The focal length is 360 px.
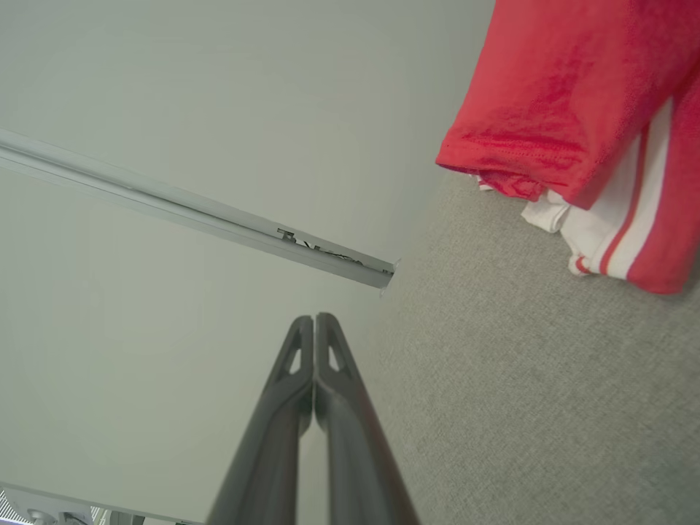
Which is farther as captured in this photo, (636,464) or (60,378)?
(60,378)

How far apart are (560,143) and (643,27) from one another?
5.2 cm

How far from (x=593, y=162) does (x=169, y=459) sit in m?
1.169

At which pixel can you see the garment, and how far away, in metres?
(580,95), 0.171 metres

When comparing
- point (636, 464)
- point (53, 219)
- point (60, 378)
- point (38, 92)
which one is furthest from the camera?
point (60, 378)

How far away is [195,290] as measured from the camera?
775mm

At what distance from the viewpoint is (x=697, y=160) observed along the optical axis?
0.145 meters

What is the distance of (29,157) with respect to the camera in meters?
0.631

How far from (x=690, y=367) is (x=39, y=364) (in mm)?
1136

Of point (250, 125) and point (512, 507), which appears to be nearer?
point (512, 507)

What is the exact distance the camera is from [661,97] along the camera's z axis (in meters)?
0.151

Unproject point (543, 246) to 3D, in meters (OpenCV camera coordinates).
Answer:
(0.115, -0.009, 0.231)

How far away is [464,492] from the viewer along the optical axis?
0.689 ft

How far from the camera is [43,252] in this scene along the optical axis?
702 millimetres

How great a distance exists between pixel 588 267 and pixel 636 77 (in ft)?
0.266

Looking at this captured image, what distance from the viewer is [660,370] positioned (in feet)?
0.491

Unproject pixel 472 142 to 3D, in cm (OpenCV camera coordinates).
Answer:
(7.5, -7.4, 23.9)

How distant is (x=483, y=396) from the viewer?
0.227 metres
